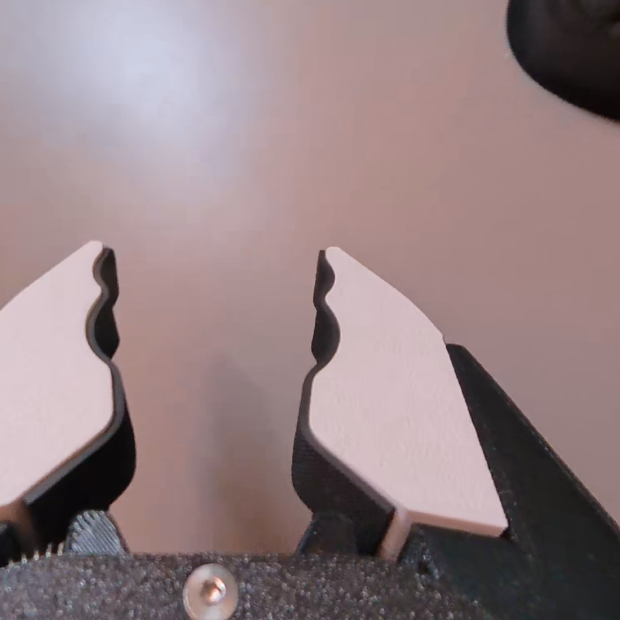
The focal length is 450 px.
Relative to the spot at pixel (294, 616), the spot at pixel (547, 36) is further back by 0.138 meters.
The distance from the camera to the spot at pixel (110, 114) comes out to 0.205 meters.
Comparing the spot at pixel (421, 326) with the spot at pixel (481, 50), the object at greater depth is the spot at pixel (481, 50).
The camera is separated from the spot at pixel (120, 53) by 0.209 meters.
The spot at pixel (66, 245) sits 0.197 meters from the camera.
The straight-line distance between the spot at pixel (421, 326) and the spot at pixel (547, 36) is 0.153 meters.
